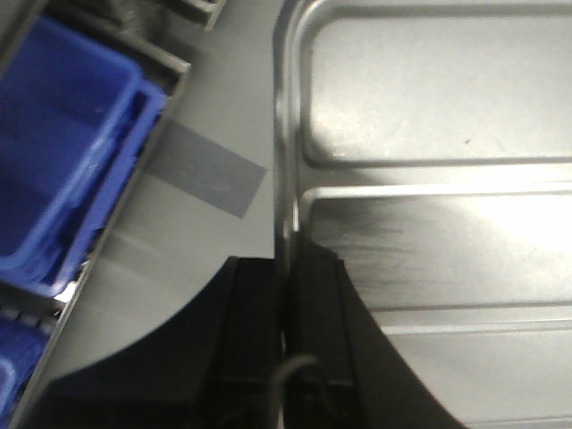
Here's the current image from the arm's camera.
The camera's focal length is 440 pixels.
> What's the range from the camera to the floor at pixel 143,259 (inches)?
Somewhere near 37.0 inches.
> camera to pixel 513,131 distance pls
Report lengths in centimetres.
Close to 13.1 centimetres.
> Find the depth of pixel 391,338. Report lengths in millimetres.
I'd estimate 150 millimetres.
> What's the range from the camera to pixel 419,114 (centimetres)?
It's roughly 13.0 centimetres from the lens.
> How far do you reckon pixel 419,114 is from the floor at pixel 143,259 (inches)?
About 34.9 inches.
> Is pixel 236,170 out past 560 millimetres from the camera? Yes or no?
Yes
